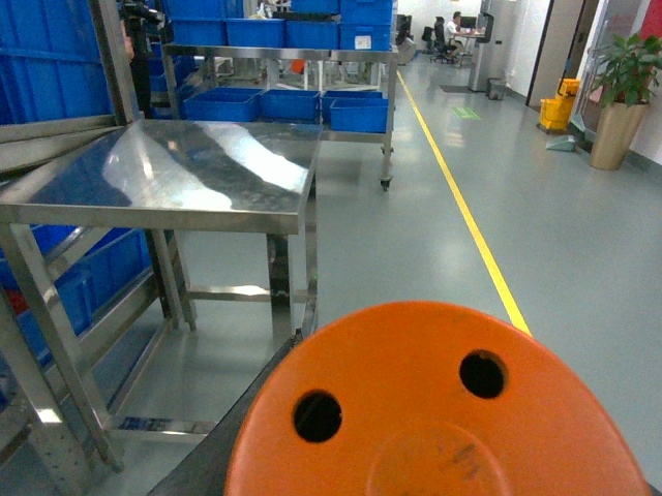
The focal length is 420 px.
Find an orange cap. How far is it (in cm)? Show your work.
Position in the image: (434, 414)
Opposite edges: (256, 398), (596, 398)
Span in pixels = 596 - 256 = 340 px
Actual span ~ 5.7 cm
Distance from the camera = focal length * actual span / span in pixels = 420 * 5.7 / 340 = 7.0 cm
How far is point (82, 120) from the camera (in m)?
1.065
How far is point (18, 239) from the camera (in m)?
0.736
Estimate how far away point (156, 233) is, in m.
1.370
